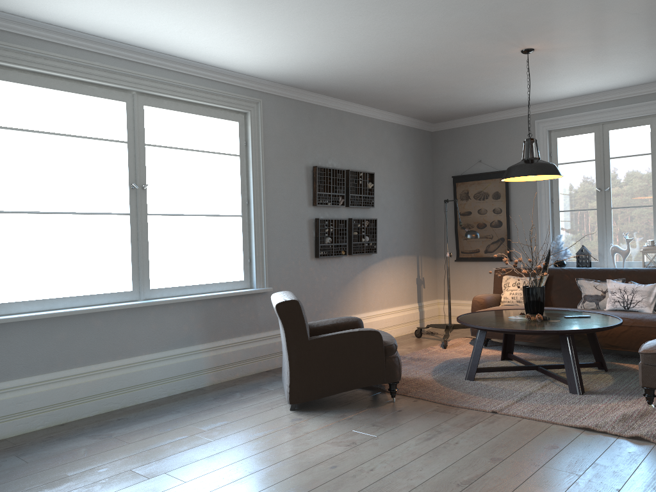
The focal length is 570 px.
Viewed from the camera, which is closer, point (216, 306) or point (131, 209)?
point (131, 209)

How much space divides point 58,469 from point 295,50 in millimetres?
3372

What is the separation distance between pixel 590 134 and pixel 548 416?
3.97 meters

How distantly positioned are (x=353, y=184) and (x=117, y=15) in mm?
3200

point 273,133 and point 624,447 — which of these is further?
point 273,133

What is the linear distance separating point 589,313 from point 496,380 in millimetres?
1100

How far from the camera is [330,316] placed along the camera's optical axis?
6109 millimetres

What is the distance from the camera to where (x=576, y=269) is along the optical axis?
19.7ft

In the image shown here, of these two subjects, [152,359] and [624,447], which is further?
[152,359]

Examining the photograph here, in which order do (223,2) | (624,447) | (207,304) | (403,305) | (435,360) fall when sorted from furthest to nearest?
1. (403,305)
2. (435,360)
3. (207,304)
4. (223,2)
5. (624,447)

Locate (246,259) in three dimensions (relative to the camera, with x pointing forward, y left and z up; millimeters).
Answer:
(5287, 760, -157)

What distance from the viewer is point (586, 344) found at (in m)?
5.23

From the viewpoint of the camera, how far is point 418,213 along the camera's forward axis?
746 cm

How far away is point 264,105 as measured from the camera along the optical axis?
5463 mm

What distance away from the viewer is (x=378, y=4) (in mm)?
3731

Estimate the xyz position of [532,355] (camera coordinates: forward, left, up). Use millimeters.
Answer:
(5569, -2000, -1107)

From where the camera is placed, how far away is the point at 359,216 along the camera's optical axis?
6519 mm

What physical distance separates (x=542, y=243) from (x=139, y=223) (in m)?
4.67

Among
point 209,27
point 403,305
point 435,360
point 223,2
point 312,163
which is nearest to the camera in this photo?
point 223,2

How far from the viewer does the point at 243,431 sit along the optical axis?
362 cm

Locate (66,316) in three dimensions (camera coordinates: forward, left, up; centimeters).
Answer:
(399, 184, -52)

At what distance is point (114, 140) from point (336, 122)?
264 cm

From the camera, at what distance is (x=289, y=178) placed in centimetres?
569
